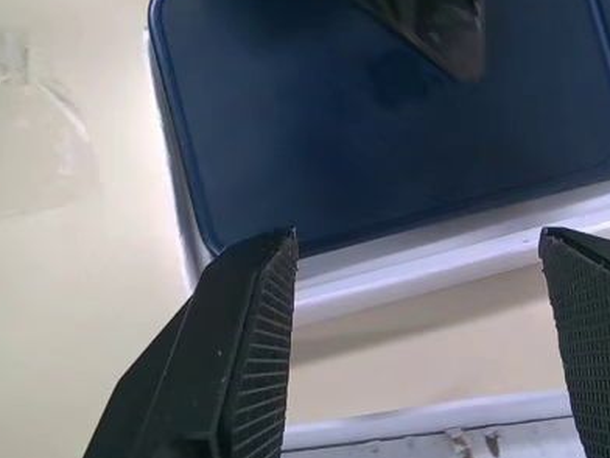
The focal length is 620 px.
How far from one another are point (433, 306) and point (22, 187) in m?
0.114

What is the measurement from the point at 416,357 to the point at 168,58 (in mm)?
94

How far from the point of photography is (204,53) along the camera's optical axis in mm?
150

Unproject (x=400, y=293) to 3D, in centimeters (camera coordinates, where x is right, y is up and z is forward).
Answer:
(2.4, -1.6, 14.9)

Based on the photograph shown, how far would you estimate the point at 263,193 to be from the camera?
0.483 feet

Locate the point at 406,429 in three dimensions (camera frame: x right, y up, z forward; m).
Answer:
(0.023, -0.045, 0.137)

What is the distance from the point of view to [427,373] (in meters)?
0.145

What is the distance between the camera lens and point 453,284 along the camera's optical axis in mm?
151

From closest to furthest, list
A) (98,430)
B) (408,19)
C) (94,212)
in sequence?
(98,430), (408,19), (94,212)

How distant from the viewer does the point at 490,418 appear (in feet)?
0.445

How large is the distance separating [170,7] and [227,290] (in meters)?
0.100

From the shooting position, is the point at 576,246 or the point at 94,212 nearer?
the point at 576,246

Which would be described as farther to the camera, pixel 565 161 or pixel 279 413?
pixel 565 161

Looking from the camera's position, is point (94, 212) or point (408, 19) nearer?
point (408, 19)

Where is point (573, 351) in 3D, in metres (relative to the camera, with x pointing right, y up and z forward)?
(0.039, -0.018, 0.086)

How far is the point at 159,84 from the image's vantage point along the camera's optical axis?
15.5cm

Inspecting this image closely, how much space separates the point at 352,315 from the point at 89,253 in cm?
6.9

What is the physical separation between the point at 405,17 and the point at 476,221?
0.194 feet

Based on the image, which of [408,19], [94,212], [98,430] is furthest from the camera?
[94,212]

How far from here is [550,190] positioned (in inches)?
5.91

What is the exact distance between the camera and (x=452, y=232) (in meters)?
0.152

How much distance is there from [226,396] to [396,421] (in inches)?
3.19

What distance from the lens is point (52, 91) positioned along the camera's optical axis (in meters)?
0.185
